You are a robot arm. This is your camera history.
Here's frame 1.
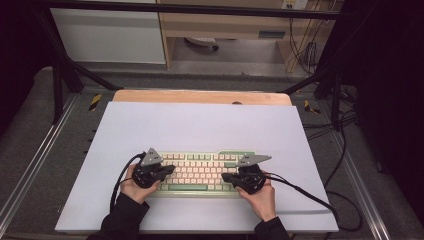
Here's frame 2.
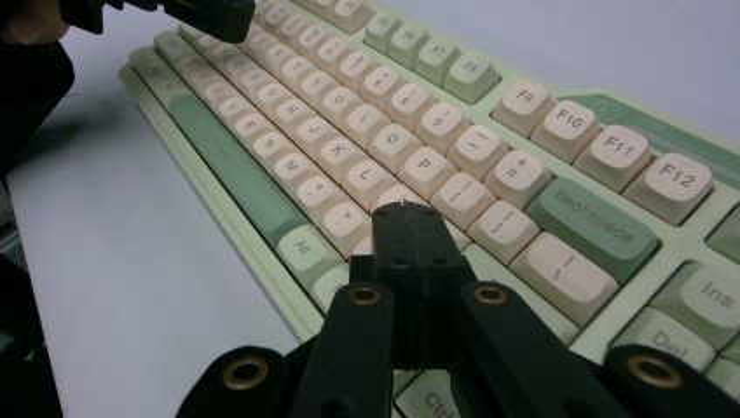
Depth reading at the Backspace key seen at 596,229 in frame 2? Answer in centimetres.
11.8 cm
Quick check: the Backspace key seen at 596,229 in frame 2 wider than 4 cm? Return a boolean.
false
